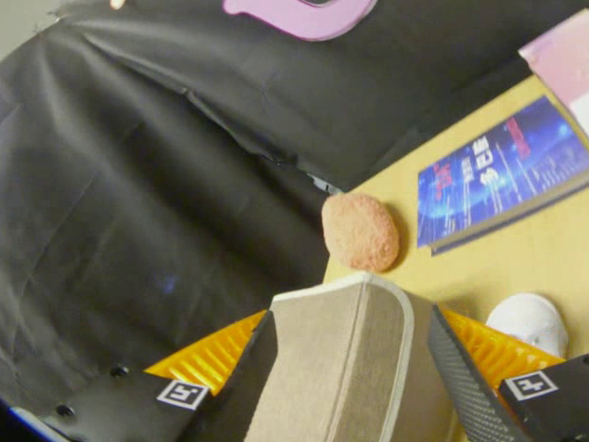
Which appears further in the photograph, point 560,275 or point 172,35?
point 172,35

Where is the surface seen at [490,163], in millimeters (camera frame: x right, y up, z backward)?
(256, 84, -335)

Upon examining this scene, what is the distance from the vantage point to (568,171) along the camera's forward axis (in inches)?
8.50

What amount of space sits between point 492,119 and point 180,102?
772mm

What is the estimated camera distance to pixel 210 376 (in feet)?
0.297

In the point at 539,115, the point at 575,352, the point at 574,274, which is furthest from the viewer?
the point at 539,115

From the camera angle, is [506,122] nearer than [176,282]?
Yes

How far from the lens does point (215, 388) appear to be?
8.3 centimetres

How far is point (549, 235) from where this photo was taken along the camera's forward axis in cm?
24.6

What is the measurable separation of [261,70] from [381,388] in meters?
0.725

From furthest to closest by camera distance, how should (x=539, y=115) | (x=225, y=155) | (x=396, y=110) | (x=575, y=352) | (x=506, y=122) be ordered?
(x=225, y=155) → (x=396, y=110) → (x=506, y=122) → (x=539, y=115) → (x=575, y=352)

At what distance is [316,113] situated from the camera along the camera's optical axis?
69.3 centimetres

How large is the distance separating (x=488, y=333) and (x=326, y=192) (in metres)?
0.793

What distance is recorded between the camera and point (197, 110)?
2.548ft

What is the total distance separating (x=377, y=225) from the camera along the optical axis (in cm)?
45.6

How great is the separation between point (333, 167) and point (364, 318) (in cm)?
64.5

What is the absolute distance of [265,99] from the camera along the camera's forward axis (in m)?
0.703

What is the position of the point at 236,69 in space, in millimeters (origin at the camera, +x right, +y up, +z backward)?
(-162, 417, -653)

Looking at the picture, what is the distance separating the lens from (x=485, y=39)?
1.275 ft

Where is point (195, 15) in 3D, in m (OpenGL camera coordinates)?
(-0.275, 0.547, -0.545)

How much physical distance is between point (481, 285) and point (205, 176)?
0.667m

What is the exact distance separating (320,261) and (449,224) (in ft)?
1.597

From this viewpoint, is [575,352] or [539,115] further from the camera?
[539,115]
